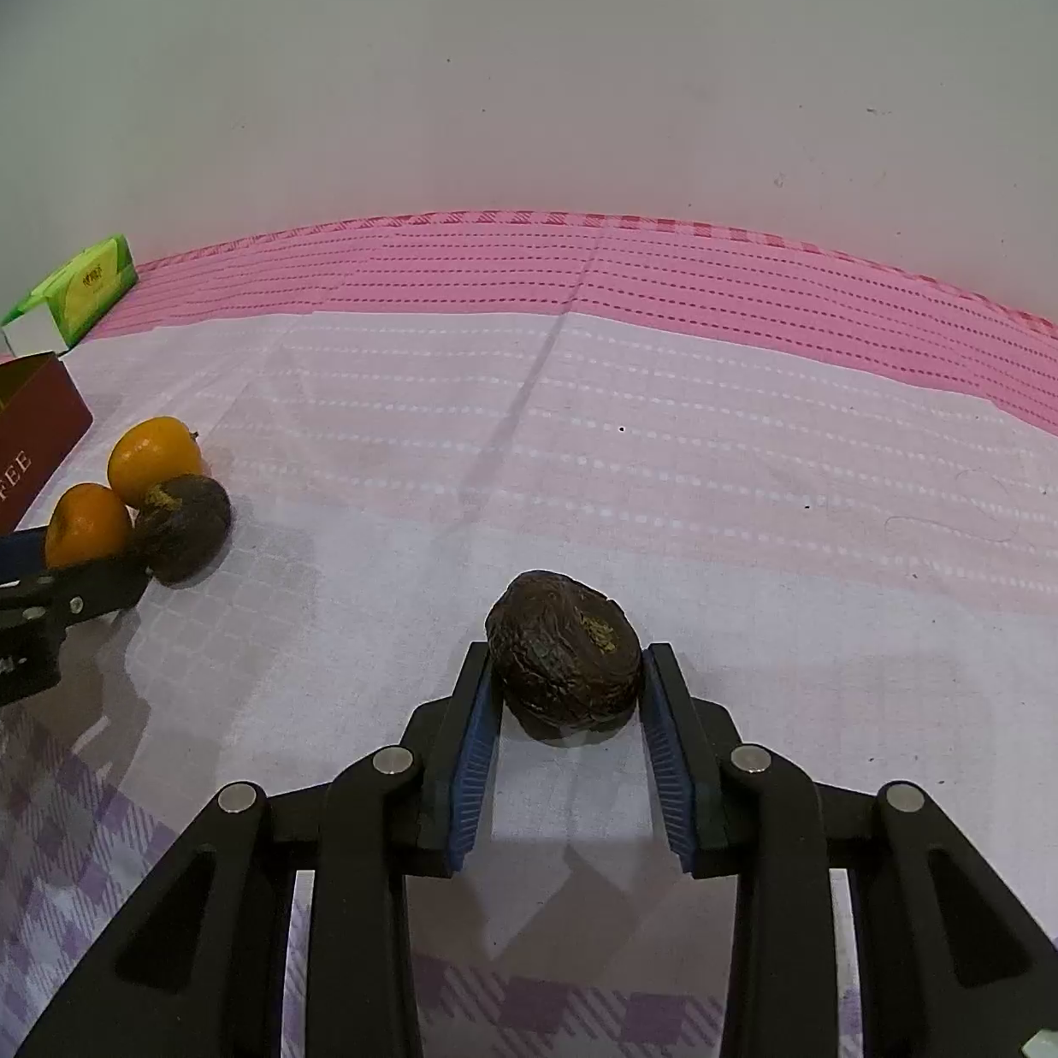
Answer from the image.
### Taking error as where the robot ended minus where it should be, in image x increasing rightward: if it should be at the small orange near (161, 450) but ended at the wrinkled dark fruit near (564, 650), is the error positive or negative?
positive

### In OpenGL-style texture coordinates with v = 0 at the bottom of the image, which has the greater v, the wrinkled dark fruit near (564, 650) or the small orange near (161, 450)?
the small orange

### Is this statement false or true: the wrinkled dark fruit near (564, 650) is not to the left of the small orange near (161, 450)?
true

